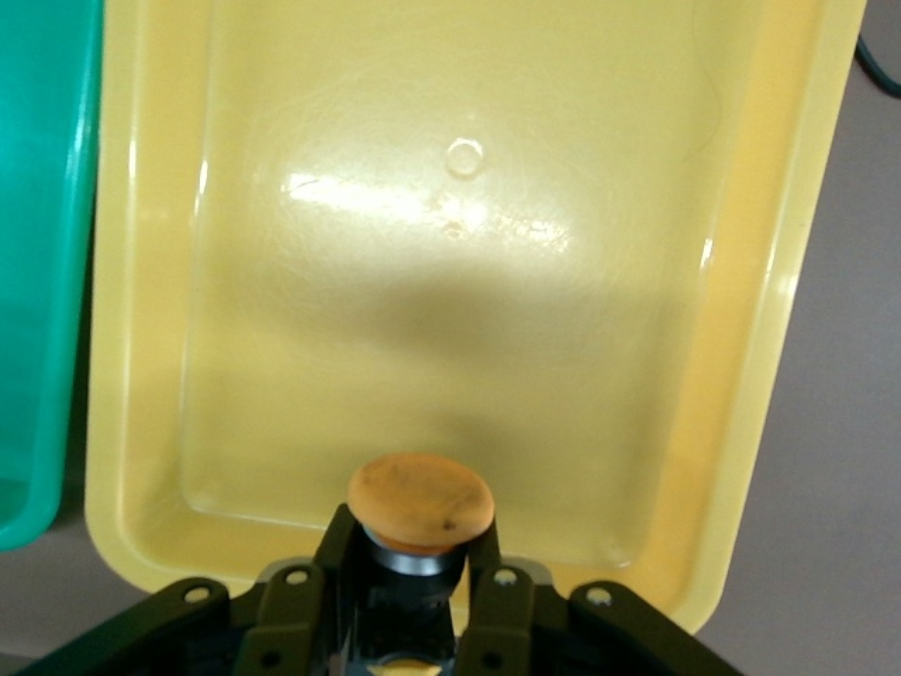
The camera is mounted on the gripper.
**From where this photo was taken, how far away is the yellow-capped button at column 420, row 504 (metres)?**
0.14 m

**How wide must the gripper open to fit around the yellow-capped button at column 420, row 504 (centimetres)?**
4 cm

